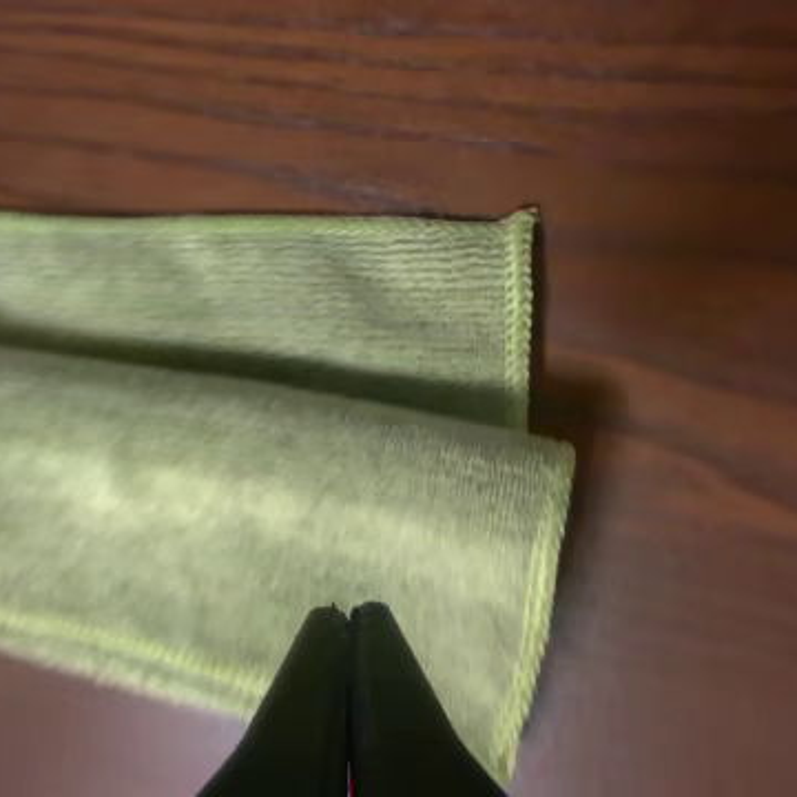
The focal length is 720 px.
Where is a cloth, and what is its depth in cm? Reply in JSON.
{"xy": [107, 439], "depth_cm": 18.3}
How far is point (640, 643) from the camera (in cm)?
15.9
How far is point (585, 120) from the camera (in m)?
0.14
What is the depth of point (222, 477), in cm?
17.4
